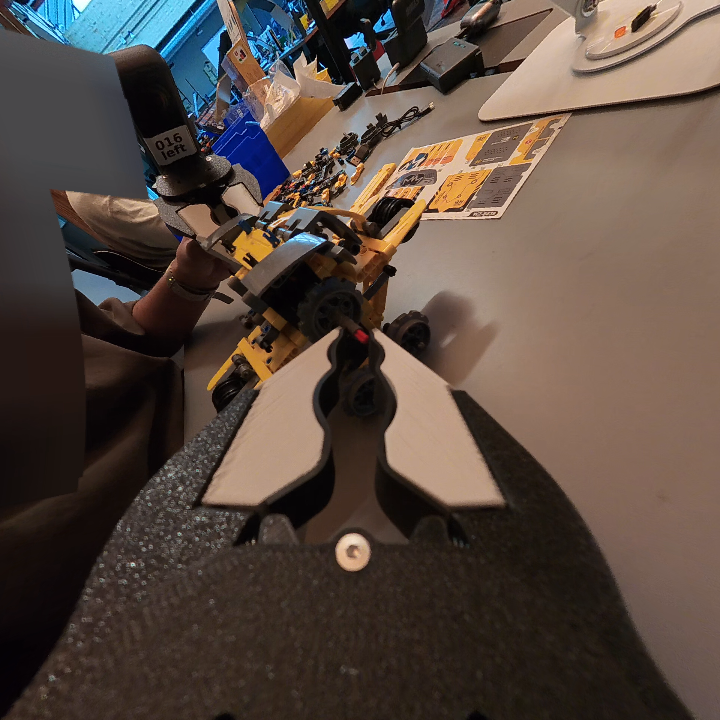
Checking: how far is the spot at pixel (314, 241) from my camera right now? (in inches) 5.7 inches
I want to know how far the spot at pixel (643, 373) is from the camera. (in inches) 5.8 inches
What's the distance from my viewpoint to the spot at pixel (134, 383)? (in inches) 13.4 inches
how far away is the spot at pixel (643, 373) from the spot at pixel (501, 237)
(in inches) 5.6 inches
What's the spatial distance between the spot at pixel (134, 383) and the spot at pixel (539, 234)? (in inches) 16.5 inches
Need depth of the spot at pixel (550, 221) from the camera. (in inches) 8.8 inches
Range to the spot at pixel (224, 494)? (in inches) 2.6 inches
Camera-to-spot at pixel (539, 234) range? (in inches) 8.7 inches
